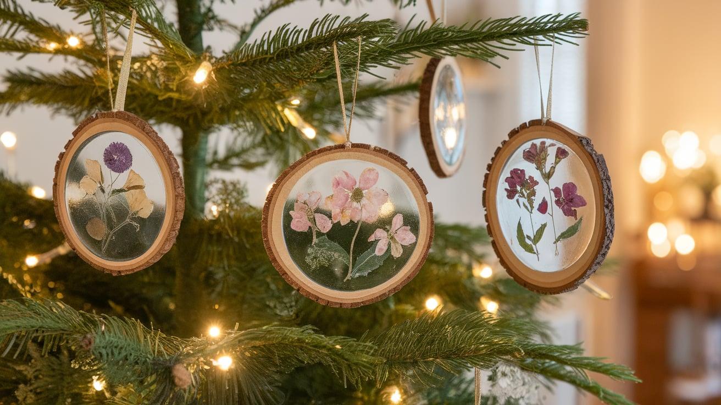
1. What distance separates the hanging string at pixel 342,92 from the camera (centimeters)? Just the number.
40.7
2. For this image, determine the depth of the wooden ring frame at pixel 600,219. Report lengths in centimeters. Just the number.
41.6
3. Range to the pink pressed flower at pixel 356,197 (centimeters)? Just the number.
41.8
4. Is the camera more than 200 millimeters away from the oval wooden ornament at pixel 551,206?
yes
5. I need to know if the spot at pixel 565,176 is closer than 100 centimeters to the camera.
yes
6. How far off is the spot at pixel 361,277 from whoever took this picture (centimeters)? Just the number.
41.8
